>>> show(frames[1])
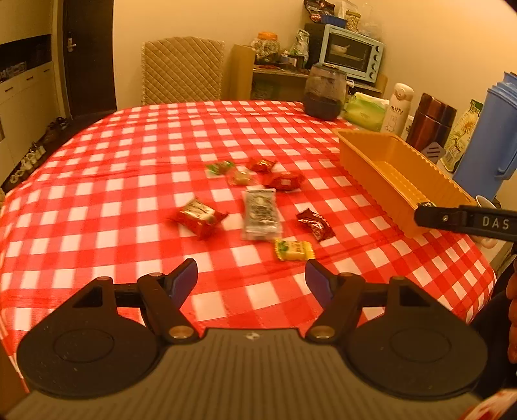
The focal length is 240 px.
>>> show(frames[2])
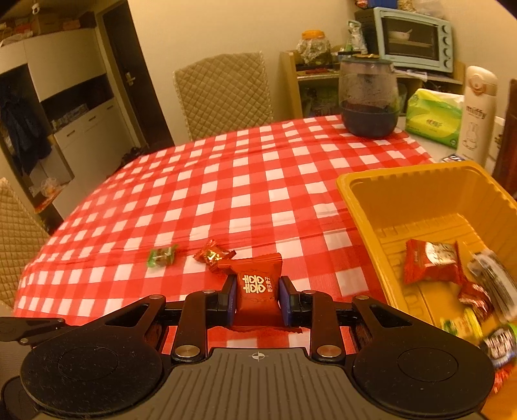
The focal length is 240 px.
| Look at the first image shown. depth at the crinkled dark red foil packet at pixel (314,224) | 30.3 cm |
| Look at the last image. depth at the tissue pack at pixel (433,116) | 36.6 cm |
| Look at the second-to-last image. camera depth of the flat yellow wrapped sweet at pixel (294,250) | 26.7 cm |
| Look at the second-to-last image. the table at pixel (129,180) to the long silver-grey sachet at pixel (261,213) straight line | 21.7 cm |
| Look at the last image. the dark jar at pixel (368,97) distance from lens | 36.5 cm |
